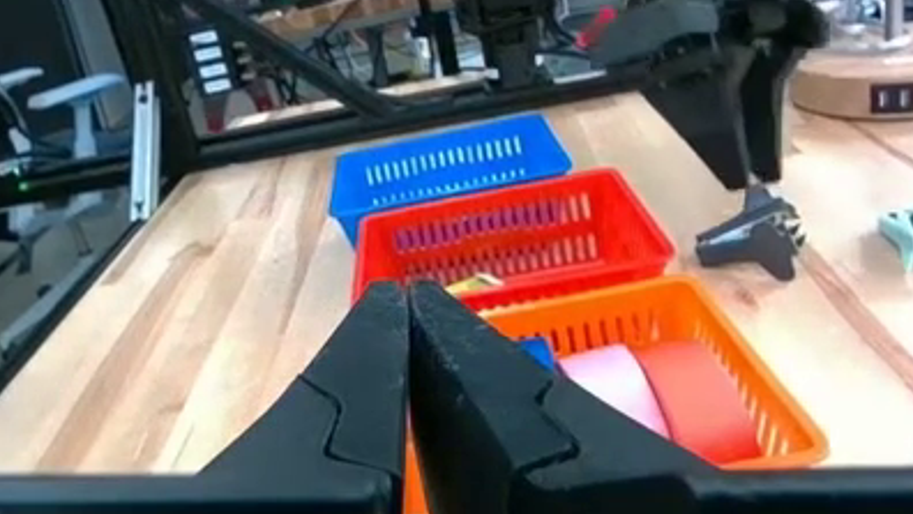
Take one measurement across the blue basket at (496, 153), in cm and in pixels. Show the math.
Actual size ≈ 15.8 cm
Edges: (330, 206), (551, 130)
Apparent size = √((551 − 330)² + (206 − 130)²) = 234 px
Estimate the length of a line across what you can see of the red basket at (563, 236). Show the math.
Actual size ≈ 15.6 cm
Edges: (357, 276), (650, 218)
Apparent size = √((650 − 357)² + (276 − 218)²) = 299 px
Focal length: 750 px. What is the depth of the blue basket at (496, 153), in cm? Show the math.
Depth = focal length × actual size ÷ apparent size = 750 × 15.8 ÷ 234 = 50.6 cm
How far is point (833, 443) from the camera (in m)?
0.294
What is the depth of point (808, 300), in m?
0.376
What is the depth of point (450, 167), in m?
0.519
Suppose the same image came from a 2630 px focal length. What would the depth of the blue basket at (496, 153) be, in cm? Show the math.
Depth = focal length × actual size ÷ apparent size = 2630 × 15.8 ÷ 234 = 177.6 cm
